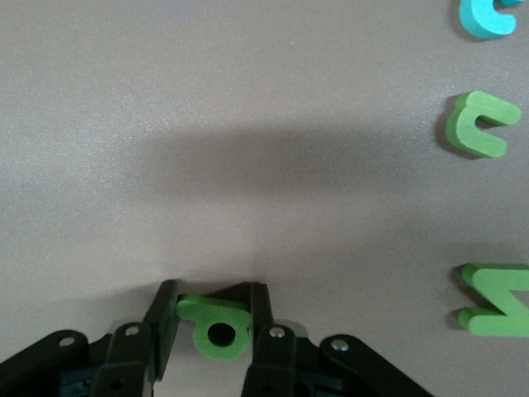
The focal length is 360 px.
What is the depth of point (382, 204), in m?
0.156
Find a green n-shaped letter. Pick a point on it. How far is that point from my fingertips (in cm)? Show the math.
Where the fingertips would meet: pixel (213, 314), depth ≈ 16.4 cm
Green n-shaped letter: pixel (495, 281), depth ≈ 15.1 cm
Ahead = object depth − fingertip depth = 15.1 − 16.4 = -1.3 cm
Right of the fingertips ≈ 12.1 cm
Down from the fingertips ≈ -1.8 cm
Straight-line distance = √(ahead² + right² + down²) = √((-1.3)² + 12.1² + (-1.8)²) = 12.3 cm
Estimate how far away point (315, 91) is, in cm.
15.2
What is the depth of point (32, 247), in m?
0.154
